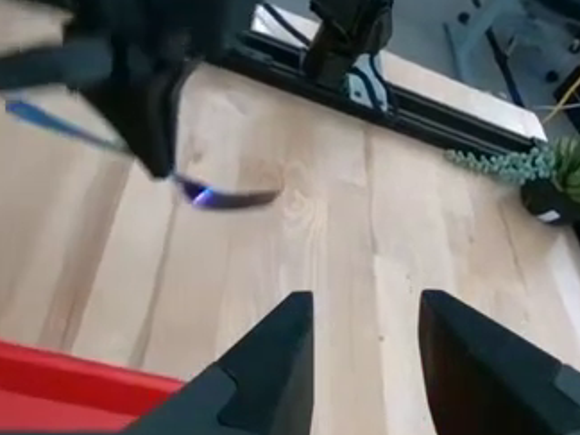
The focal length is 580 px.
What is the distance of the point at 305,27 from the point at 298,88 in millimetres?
138

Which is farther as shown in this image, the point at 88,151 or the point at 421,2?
the point at 421,2

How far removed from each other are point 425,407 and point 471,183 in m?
0.321

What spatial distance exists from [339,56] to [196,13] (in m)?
0.348

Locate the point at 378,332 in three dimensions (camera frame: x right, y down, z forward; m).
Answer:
(0.075, 0.097, 0.486)

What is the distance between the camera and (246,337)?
0.275 ft

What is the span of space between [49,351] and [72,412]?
0.040 metres

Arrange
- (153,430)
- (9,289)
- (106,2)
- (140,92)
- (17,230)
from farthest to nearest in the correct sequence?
(17,230) > (9,289) > (140,92) > (106,2) > (153,430)

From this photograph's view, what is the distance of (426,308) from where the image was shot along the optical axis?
0.328 feet

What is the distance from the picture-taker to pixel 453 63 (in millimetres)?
2891

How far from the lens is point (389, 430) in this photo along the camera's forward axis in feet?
1.406

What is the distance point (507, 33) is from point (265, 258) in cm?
328.5

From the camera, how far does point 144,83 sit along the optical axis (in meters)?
0.331

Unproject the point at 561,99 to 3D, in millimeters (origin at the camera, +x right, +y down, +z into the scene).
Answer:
(1488, -648, 3106)

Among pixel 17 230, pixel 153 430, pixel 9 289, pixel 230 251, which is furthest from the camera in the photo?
pixel 230 251

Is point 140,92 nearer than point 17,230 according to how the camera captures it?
Yes

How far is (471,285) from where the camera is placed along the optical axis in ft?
1.871

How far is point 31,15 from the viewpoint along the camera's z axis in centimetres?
57.7

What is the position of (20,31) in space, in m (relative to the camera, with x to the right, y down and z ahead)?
(-0.257, -0.178, 0.556)

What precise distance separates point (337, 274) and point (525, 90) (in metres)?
2.905

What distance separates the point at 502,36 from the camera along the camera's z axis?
130.21 inches

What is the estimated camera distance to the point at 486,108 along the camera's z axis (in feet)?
2.639

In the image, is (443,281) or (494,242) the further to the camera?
(494,242)
